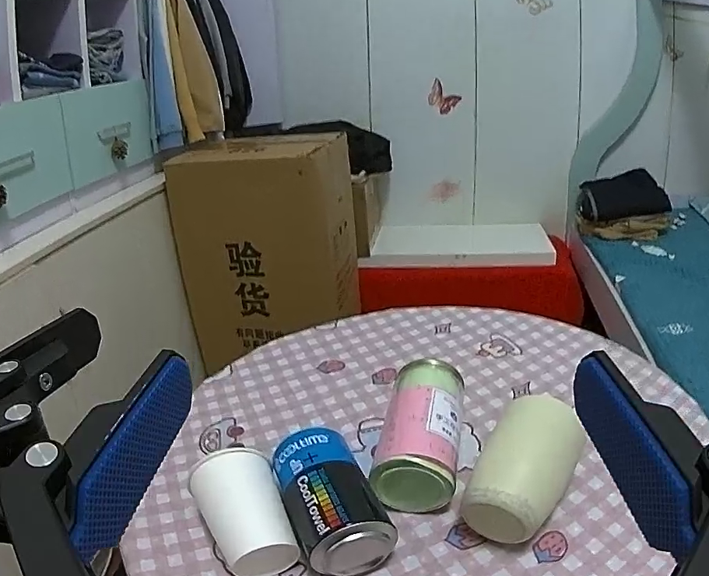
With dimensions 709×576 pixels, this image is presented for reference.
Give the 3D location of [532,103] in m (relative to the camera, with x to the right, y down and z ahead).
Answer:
(0.653, -0.661, 1.579)

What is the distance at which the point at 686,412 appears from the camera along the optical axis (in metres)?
0.398

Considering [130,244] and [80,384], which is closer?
[80,384]

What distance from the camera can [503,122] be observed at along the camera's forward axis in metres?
1.634

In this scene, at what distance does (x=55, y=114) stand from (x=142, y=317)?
550 mm

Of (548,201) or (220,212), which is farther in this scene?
(548,201)

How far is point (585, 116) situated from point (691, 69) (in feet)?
1.652

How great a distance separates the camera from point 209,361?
4.784 feet

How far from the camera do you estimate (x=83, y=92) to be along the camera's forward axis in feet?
3.212

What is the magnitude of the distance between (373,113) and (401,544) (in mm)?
1608

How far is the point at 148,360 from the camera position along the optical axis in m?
1.194

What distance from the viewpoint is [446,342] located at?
0.586m

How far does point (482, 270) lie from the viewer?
1.534 metres

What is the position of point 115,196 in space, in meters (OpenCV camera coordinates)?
(-0.630, -0.221, 1.135)

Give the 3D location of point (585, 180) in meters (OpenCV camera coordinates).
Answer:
(0.878, -0.390, 1.642)

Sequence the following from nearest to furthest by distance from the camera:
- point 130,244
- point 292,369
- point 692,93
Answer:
1. point 292,369
2. point 130,244
3. point 692,93

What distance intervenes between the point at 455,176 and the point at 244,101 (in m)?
0.838

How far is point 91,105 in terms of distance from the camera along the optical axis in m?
1.016

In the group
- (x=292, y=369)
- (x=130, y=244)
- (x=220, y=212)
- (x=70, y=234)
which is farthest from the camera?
(x=220, y=212)

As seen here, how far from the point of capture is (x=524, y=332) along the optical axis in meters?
0.584

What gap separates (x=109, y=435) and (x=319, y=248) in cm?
111.8

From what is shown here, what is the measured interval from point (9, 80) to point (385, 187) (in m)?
1.371

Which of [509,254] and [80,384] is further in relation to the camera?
[509,254]
